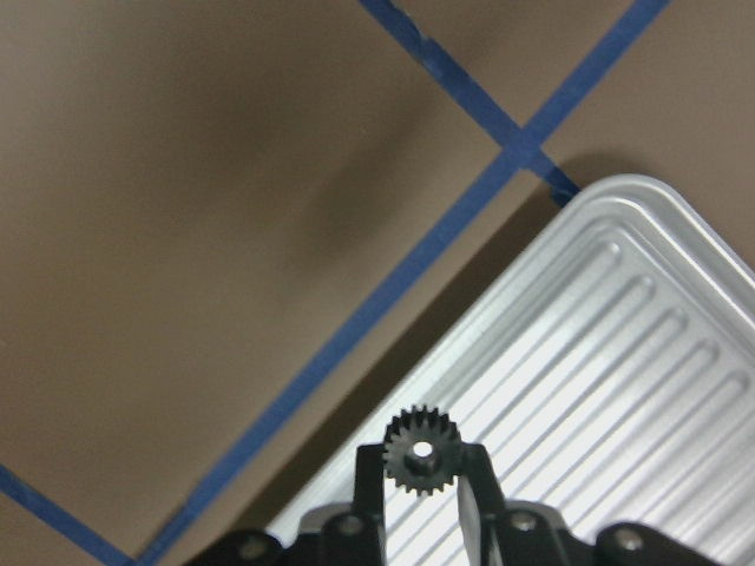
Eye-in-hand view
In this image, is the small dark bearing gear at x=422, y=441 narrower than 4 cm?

yes

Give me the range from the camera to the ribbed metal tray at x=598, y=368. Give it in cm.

About 22.4 cm.

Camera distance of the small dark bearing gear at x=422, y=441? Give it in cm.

Approximately 15.1 cm.

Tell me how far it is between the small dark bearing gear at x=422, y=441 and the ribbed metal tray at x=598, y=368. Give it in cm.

It comes to 10.7 cm.

